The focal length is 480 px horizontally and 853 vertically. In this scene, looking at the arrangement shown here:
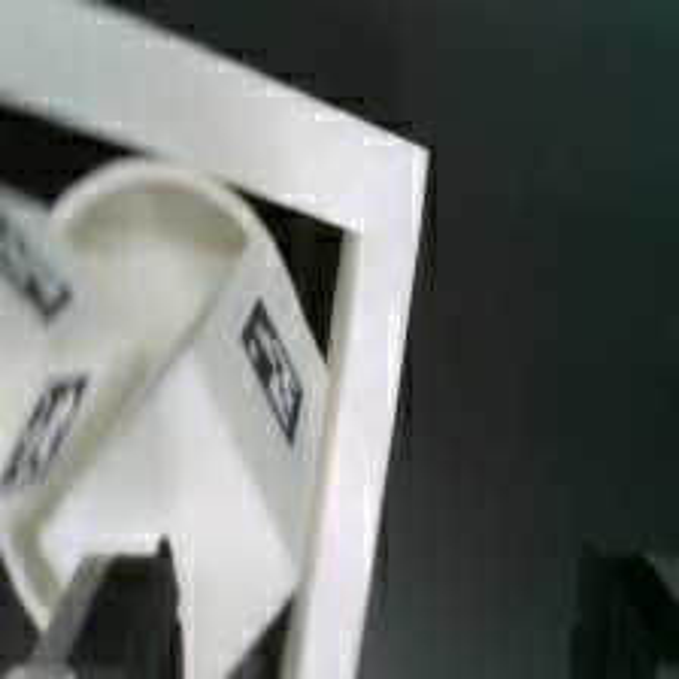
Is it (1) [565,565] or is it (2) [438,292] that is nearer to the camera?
(2) [438,292]

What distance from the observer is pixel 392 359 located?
0.163m

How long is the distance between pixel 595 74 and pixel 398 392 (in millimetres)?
110

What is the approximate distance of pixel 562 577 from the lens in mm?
221

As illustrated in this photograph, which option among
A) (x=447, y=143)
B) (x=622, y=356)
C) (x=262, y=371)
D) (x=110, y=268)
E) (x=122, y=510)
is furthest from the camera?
(x=622, y=356)

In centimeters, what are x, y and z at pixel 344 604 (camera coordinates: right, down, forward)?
(0.0, 5.4, 16.9)

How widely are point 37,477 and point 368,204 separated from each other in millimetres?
104

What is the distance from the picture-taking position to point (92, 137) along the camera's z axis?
0.164 metres

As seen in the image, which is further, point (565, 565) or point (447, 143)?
point (565, 565)

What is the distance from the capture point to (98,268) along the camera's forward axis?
15.1 centimetres

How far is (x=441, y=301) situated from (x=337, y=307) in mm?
48

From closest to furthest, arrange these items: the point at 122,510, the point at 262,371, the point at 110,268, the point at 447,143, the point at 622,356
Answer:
the point at 122,510 → the point at 262,371 → the point at 110,268 → the point at 447,143 → the point at 622,356

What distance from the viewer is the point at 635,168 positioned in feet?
0.677

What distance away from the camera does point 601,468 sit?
21.9 cm

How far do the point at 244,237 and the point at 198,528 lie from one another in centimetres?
8.0

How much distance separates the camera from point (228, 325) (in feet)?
0.347

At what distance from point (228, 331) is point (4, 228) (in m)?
0.052

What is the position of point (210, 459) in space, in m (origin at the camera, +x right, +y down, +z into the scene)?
(-0.025, 0.013, 0.091)

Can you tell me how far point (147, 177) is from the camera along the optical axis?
141mm

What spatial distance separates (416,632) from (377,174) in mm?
117

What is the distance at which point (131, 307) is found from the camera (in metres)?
0.161

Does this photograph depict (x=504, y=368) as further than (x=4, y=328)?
Yes

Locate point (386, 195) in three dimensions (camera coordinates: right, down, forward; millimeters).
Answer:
(14, -26, 157)
